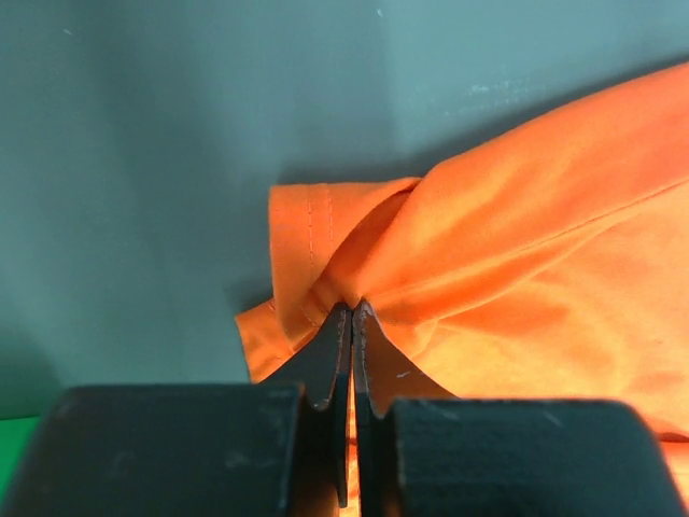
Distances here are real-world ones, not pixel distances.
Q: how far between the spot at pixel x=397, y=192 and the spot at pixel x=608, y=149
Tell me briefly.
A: That's roughly 0.070 metres.
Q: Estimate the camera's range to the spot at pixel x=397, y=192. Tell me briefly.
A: 0.136 metres, roughly.
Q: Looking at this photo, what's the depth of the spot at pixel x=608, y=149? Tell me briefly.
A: Estimated at 0.135 metres.
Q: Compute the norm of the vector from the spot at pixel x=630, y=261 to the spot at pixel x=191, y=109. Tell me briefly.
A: About 0.160 metres apart.
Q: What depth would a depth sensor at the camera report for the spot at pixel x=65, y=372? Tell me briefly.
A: Looks like 0.151 metres.
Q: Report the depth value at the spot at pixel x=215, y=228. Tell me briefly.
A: It's about 0.137 metres away.
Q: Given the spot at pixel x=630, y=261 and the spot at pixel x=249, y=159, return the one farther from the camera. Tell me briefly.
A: It's the spot at pixel x=630, y=261.
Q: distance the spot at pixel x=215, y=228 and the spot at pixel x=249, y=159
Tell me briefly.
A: Roughly 0.025 metres in a straight line.
